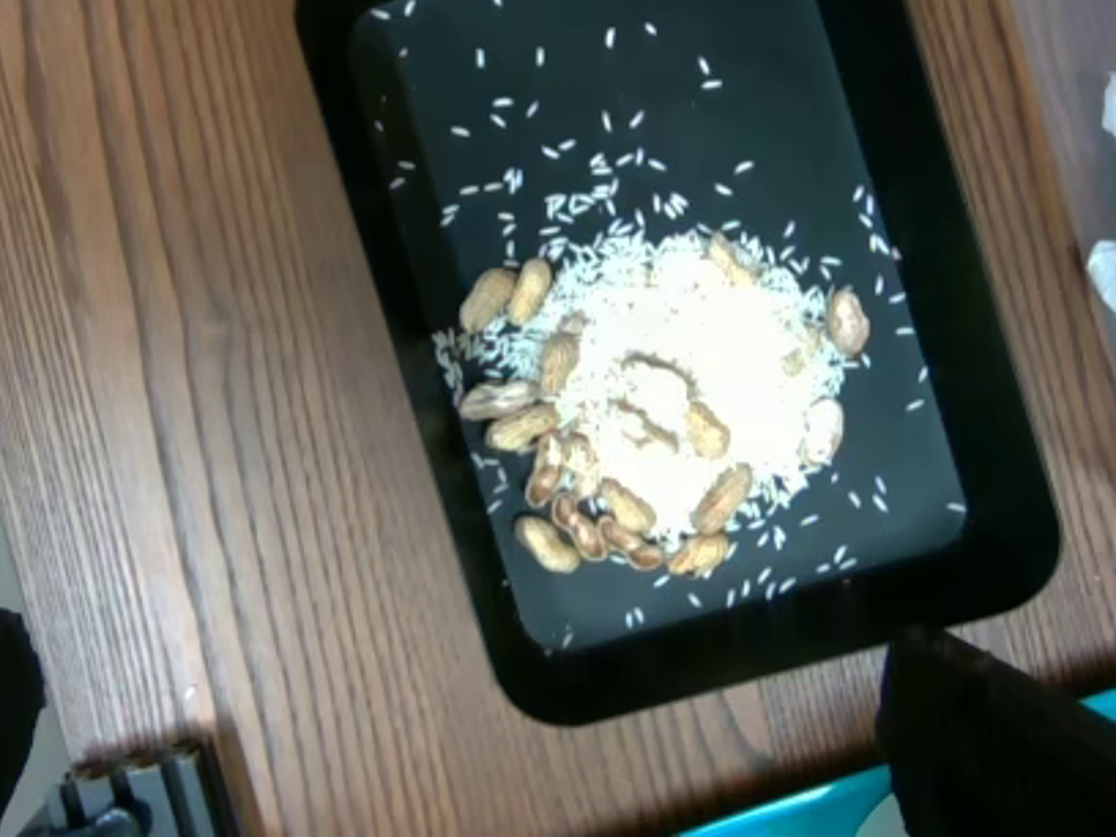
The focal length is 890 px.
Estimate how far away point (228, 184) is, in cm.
33.3
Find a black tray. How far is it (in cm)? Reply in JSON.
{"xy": [589, 663], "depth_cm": 32.6}
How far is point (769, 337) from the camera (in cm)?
31.4
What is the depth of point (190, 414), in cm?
33.8
